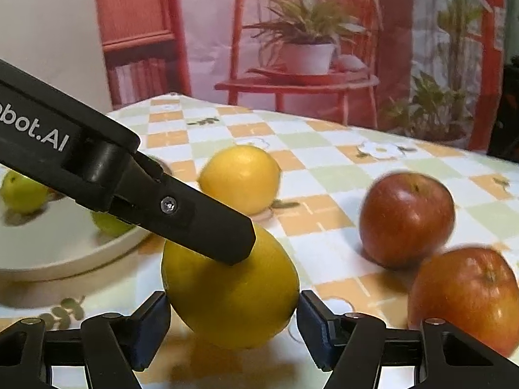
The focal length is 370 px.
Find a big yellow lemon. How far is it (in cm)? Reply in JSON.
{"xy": [238, 306], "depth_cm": 12.2}
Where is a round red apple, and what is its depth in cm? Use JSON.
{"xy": [407, 213], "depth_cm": 19.8}
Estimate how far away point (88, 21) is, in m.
1.004
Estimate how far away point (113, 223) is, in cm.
24.7
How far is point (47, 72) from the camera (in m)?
1.072
